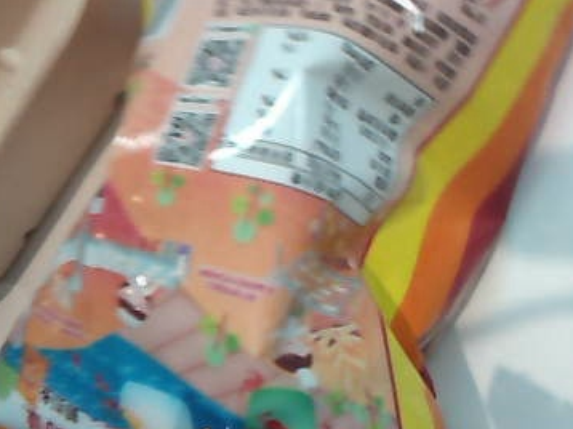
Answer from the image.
- Need depth of pixel (533, 196) from the camera. I need it in centimetres. Roughly is fine.
- ~17 cm
- Determine the distance from pixel (533, 196) to pixel (7, 269). I need it in centimetres. Roughly is fine.
- ~21 cm
- depth of pixel (482, 258)
I need it in centimetres. Roughly is fine.
- ~17 cm
- how far away is pixel (330, 180) from the camera in this shot
I need it in centimetres. Roughly is fine.
- ~14 cm
- I want to know how far pixel (488, 303) is from pixel (330, 180). I need it in centimetres. Roughly is fine.
- ~6 cm
